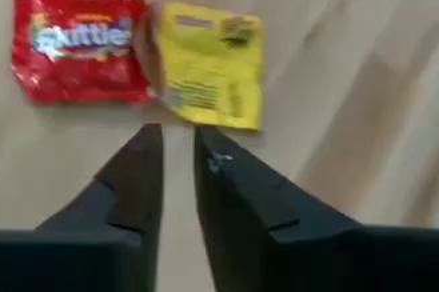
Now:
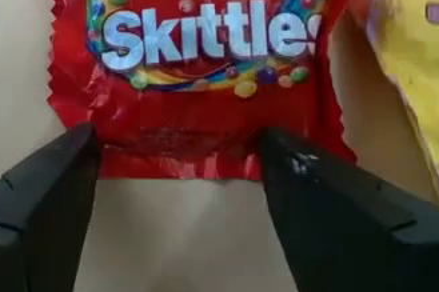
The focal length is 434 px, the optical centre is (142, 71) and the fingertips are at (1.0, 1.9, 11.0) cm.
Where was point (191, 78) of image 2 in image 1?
[76, 53]
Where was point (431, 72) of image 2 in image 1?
[177, 44]
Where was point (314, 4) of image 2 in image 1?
[127, 26]
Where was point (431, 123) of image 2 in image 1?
[175, 64]
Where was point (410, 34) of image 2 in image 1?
[169, 27]
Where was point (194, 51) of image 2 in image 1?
[77, 42]
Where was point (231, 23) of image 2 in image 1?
[93, 31]
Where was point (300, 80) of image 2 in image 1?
[123, 54]
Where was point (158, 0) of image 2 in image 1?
[61, 23]
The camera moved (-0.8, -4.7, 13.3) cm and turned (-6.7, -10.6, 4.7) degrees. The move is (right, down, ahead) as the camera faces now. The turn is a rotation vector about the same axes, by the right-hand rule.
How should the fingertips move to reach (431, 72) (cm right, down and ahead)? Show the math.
Match in image 1: (177, 44)
Lens distortion: small
Without the rotation = (177, 44) rotated by (6.7, 10.6, -4.7) degrees = (257, -16)
Shift in x = 257 - 431 = -174 px
Pixels from centre = 257 - 142 = 115 px
Depth = (focal length · move right - pixels from centre · move ahead) / shift = (434 · (-0.8) - 115 · 13.3) / (-174) = (-347.2 - 1529.5) / (-174) = -1876.7 / (-174) = 10.8 cm
Right of the camera = (x - centre x) · depth / focal length = (431 - 142) · 10.8 / 434 = 7.2 cm
Down from the camera = (y - centre y) · depth / focal length = (72 - 71) · 10.8 / 434 = 0.0 cm
From the fingertips = (right, down, depth) - fingertips = (7.2, 0.0, 10.8) - (1.0, 1.9, 11.0) = (6.2, -1.9, -0.2) cm
Is that point where the fingertips would close? no
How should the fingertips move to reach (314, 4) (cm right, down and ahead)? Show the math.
Match in image 1: (127, 26)
Lens distortion: small
Without the rotation = (127, 26) rotated by (6.7, 10.6, -4.7) degrees = (202, -29)
Shift in x = 202 - 314 = -112 px
Pixels from centre = 202 - 142 = 60 px
Depth = (focal length · move right - pixels from centre · move ahead) / shift = (434 · (-0.8) - 60 · 13.3) / (-112) = (-347.2 - 798) / (-112) = -1145.2 / (-112) = 10.2 cm
Right of the camera = (x - centre x) · depth / focal length = (314 - 142) · 10.2 / 434 = 4.0 cm
Down from the camera = (y - centre y) · depth / focal length = (4 - 71) · 10.2 / 434 = -1.6 cm
From the fingertips = (right, down, depth) - fingertips = (4.0, -1.6, 10.2) - (1.0, 1.9, 11.0) = (3.0, -3.5, -0.8) cm
Is that point where the fingertips would close? no
